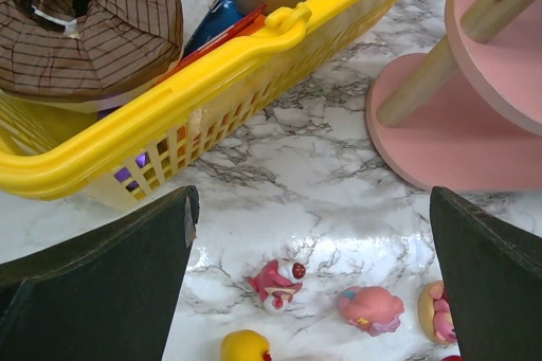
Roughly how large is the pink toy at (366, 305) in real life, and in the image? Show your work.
Actual span ≈ 5.8 cm
Edge pixels: (342, 292), (399, 323)
Span in pixels = sqrt((399 - 342)^2 + (323 - 292)^2) = 65 px
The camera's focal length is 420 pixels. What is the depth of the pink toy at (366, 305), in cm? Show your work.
Depth = focal length * actual span / span in pixels = 420 * 5.8 / 65 = 37.5 cm
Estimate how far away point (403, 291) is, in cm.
43.6
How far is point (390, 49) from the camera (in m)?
0.548
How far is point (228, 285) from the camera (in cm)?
38.6
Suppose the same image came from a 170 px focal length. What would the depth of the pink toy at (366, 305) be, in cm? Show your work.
Depth = focal length * actual span / span in pixels = 170 * 5.8 / 65 = 15.2 cm
